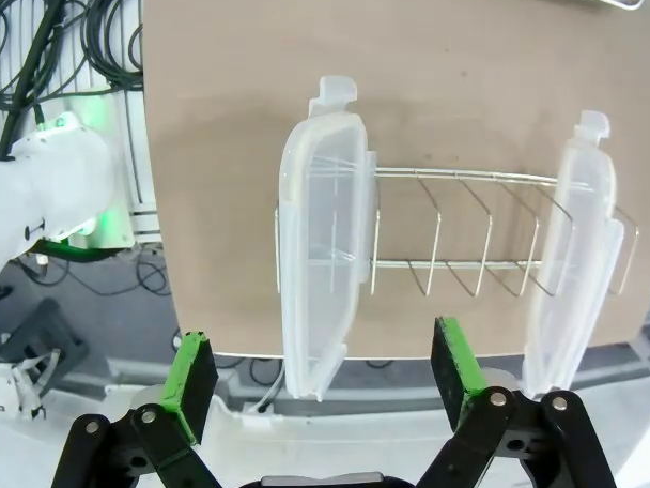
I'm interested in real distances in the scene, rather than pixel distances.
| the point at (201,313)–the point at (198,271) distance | 51 millimeters. |
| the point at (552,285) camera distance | 300 millimeters. |
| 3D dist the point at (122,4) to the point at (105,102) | 141 millimeters. |
